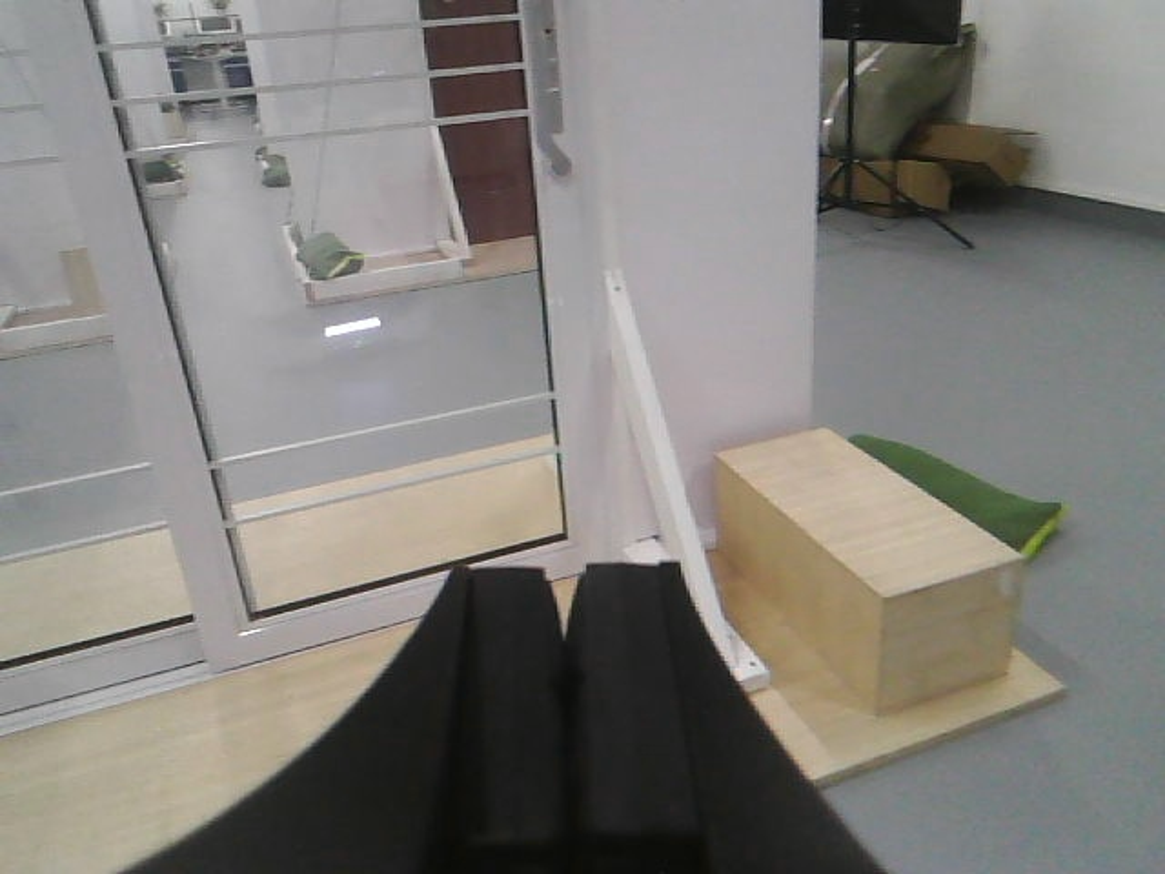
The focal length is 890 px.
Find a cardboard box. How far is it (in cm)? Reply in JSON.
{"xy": [900, 590], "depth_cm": 123.1}
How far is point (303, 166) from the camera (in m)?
1.28
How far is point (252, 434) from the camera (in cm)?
139.5
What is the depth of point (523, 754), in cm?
9.0
